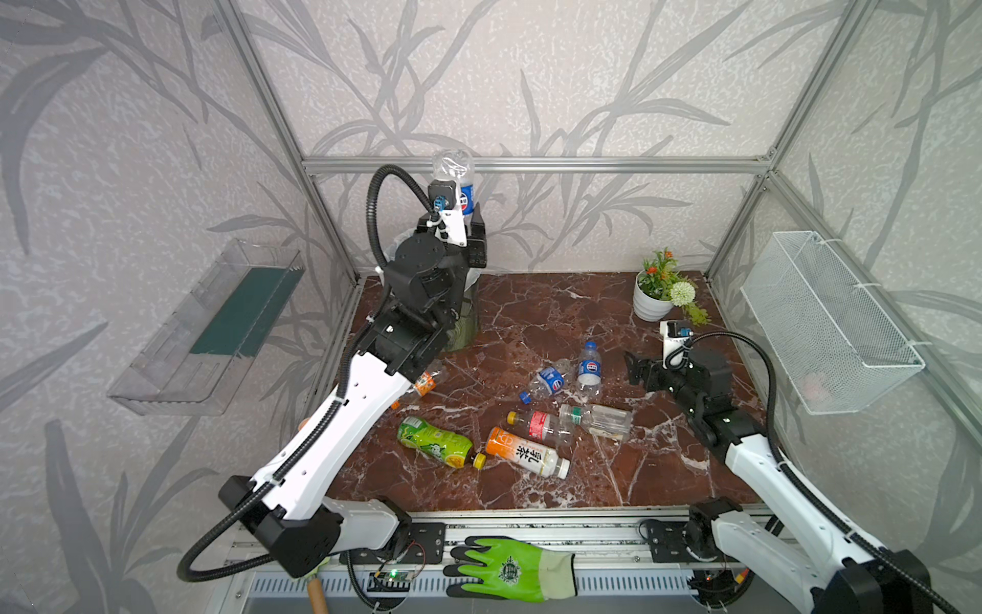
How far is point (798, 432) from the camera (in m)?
0.906
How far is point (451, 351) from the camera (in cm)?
104.2
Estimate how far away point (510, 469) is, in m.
0.847
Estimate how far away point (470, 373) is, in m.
1.002
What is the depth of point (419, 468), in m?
0.848
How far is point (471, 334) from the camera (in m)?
1.037
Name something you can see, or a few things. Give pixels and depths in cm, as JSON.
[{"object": "crushed Pepsi bottle blue cap", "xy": [550, 380], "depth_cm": 94.0}, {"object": "white flower pot", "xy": [649, 308], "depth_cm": 105.3}, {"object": "artificial green flower plant", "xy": [661, 276], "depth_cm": 100.9}]
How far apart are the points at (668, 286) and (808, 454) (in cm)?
50.0
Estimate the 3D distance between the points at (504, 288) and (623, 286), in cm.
38.3
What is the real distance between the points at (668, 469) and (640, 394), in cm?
18.5
